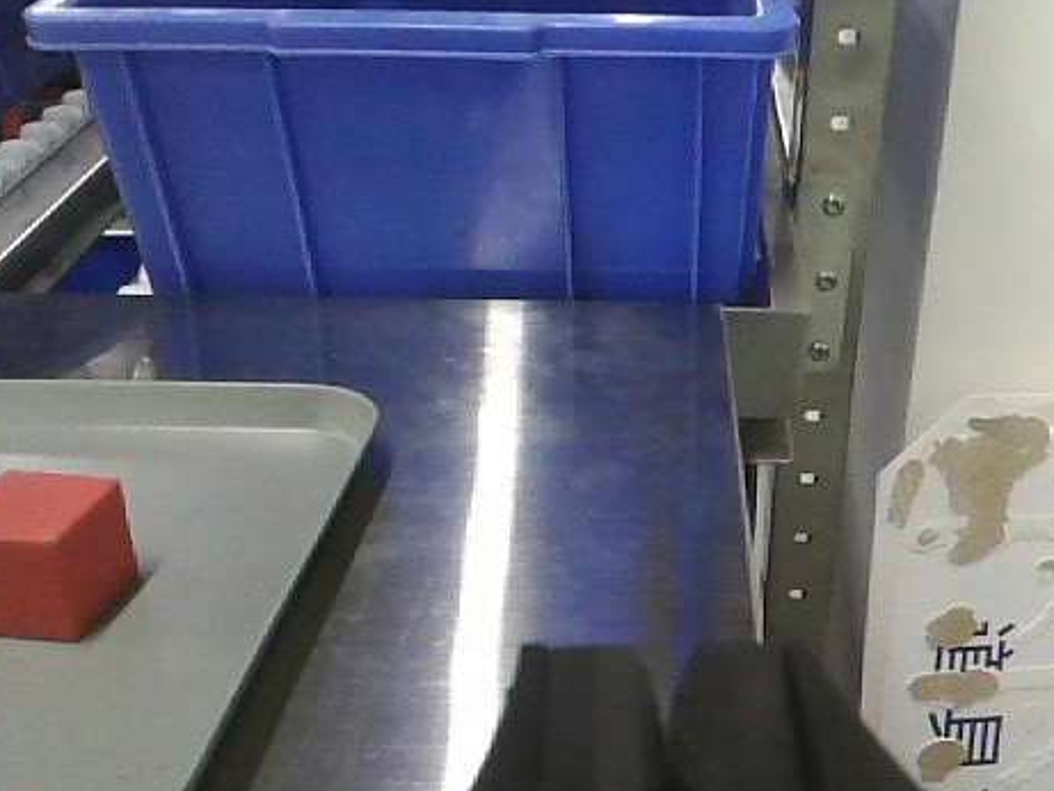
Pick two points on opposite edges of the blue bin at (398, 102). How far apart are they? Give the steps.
Real size ≈ 31.8 cm
Endpoints: (92, 102), (767, 102)
Apparent size = 767 - 92 = 675 px
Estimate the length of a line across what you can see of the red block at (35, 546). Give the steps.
Real size ≈ 4.8 cm
Endpoints: (35, 472), (35, 636)
Apparent size = 636 - 472 = 164 px
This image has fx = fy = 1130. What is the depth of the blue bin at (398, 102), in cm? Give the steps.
Distance from the camera = focal length * real size / apparent size = 1130 * 31.8 / 675 = 53.2 cm
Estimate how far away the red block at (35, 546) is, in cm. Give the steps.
Distance from the camera = focal length * real size / apparent size = 1130 * 4.8 / 164 = 33.1 cm
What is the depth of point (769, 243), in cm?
64.8
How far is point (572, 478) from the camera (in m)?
0.414
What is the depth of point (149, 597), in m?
0.342
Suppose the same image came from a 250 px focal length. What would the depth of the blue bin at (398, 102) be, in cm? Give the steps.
Distance from the camera = focal length * real size / apparent size = 250 * 31.8 / 675 = 11.8 cm
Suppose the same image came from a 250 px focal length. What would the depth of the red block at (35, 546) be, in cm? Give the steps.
Distance from the camera = focal length * real size / apparent size = 250 * 4.8 / 164 = 7.3 cm
